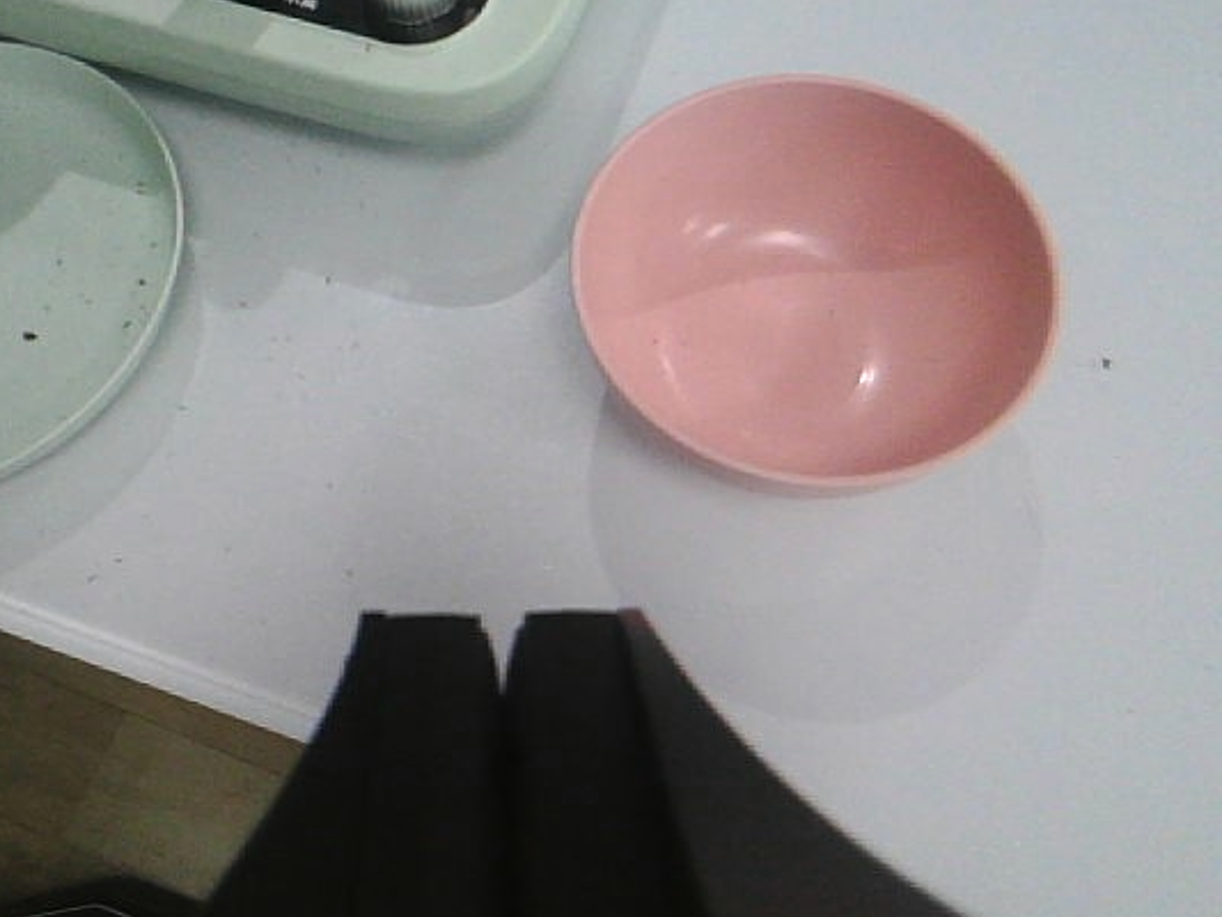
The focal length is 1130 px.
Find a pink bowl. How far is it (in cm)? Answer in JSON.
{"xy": [817, 283], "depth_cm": 37.2}
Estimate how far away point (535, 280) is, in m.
0.391
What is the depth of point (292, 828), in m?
0.081
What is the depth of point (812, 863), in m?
0.073
